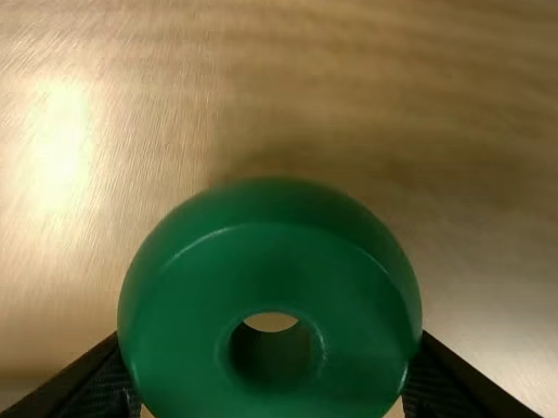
**Depth to the spot at pixel (x=63, y=26), please. Measure in centimetres.**
8.5cm.

**what depth is the spot at pixel (x=340, y=204) at
Measure in centimetres.**
I'd estimate 7.9cm.

**How far is the spot at pixel (x=406, y=352) from the spot at pixel (x=63, y=26) in centimetres?**
About 9.5cm apart.

**Which lies at a shorter distance from the camera: the spot at pixel (x=83, y=330) or the spot at pixel (x=103, y=70)?**
The spot at pixel (x=103, y=70) is in front.

**4cm — is the spot at pixel (x=88, y=24) closer than that to the camera? Yes or no?**
no

**In this picture, how far from the camera is the spot at pixel (x=406, y=352) in centimetres?**
Maybe 8.1cm.

**How distant is the spot at pixel (x=340, y=204) from the spot at pixel (x=88, y=24) in centimetres?**
Roughly 6.3cm in a straight line.

**Quick one: depth of the spot at pixel (x=202, y=76) in centimetres?**
Maybe 9.0cm.

